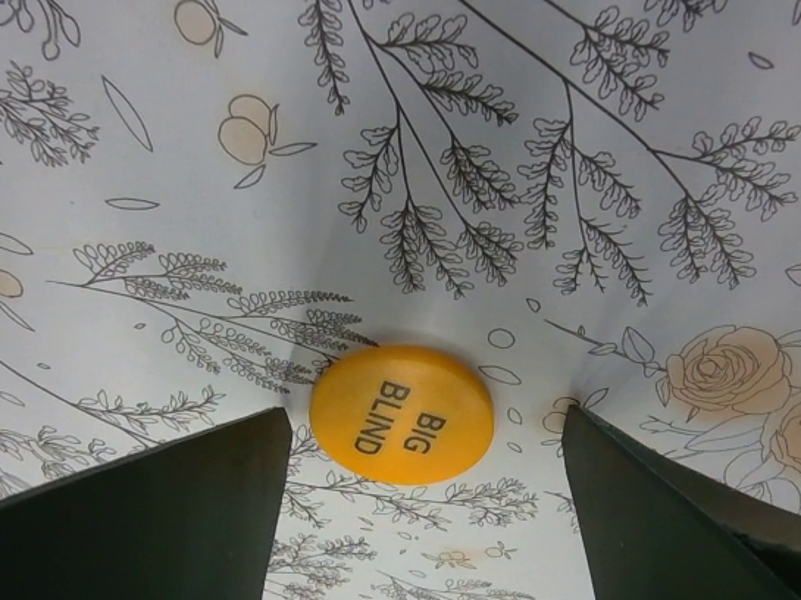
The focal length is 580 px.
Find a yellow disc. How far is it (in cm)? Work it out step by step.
Pixel: (400, 412)
Opposite edges: (310, 415), (491, 415)
Span in the image = 491 − 310 = 181 px
Physical span ≈ 4.7 cm
Distance from the camera = focal length × physical span ÷ span in the image = 580 × 4.7 ÷ 181 = 15.1 cm
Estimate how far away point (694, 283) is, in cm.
12.3
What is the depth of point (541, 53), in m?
0.097
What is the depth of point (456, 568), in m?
0.201
